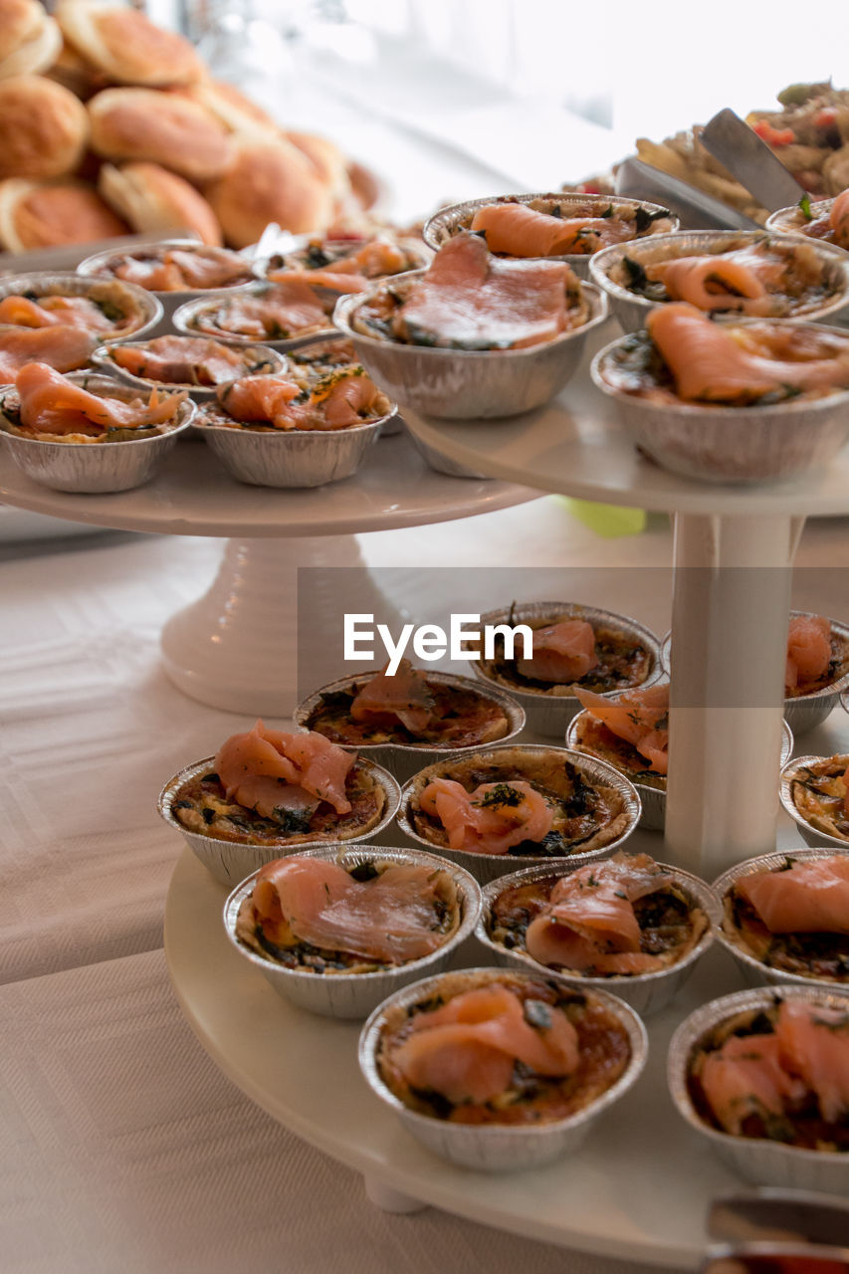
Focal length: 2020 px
Prompt: What size is the bread roll at <158, 131> along its longest edge? Round it.
Response: 9 centimetres.

Prompt: Please, the length of the mini quiche at <500, 1049>? Round it.
Response: 7 centimetres.

Prompt: How far apart, point to point, are the smoked salmon slice at <352, 908> and the bread roll at <158, 131>? Round it.
Response: 73 centimetres.

Prompt: If I'm looking through this camera, how far away is the mini quiche at <500, 1049>? Round it.
Response: 56 centimetres.

Prompt: Estimate the camera's range to the bread roll at <158, 131>. Round it.
Response: 123 centimetres.

Prompt: How far does the camera sit from the smoked salmon slice at <352, 908>? Round it.
Response: 63 centimetres.

